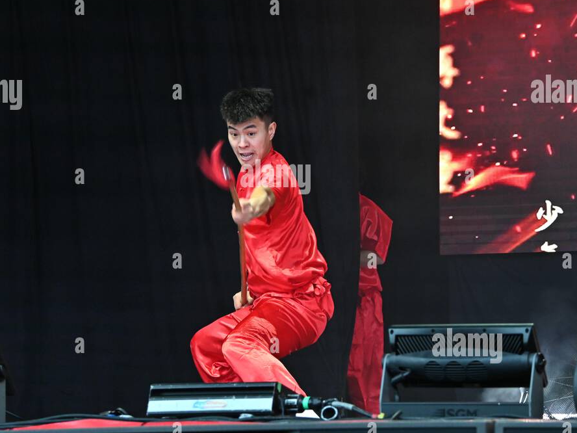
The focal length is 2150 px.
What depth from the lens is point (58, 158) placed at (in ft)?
36.2

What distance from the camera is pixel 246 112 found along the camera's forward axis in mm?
10809

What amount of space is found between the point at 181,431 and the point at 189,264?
20.9ft

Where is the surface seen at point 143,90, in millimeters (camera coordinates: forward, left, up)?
(11110, 750, 649)

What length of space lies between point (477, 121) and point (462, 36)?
1.50 feet

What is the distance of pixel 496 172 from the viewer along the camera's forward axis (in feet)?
34.6

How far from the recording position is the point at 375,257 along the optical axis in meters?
10.9

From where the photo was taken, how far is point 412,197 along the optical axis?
10.9 metres

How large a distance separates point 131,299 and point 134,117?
96 centimetres

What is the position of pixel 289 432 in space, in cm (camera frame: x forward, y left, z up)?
(456, 0, -46)

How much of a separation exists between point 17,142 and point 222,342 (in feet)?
5.18

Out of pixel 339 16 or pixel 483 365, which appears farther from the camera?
pixel 339 16

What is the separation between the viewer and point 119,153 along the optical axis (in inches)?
434

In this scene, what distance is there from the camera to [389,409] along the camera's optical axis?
5.58 m

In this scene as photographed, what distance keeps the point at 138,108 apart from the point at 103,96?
0.63 ft

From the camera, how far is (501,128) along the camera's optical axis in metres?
10.6

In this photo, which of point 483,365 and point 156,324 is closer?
point 483,365

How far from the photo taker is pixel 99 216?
11.0m

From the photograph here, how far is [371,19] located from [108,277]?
74.8 inches

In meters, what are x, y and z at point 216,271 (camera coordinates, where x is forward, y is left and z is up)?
(10.91, 0.37, -0.28)

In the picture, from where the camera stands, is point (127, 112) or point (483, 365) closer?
point (483, 365)
